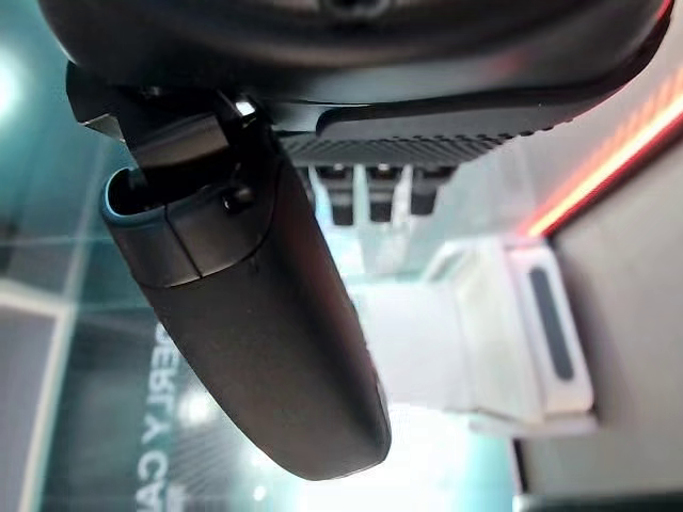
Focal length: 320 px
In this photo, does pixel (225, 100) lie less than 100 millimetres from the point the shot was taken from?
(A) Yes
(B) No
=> A
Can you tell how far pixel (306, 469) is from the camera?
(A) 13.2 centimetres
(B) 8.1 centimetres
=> B
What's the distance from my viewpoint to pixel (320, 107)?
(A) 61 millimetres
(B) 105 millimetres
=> A
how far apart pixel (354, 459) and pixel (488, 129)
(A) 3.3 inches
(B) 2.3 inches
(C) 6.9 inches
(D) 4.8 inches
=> A
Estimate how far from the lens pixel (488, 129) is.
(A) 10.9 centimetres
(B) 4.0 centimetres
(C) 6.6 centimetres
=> C
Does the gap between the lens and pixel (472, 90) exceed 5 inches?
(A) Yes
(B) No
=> B
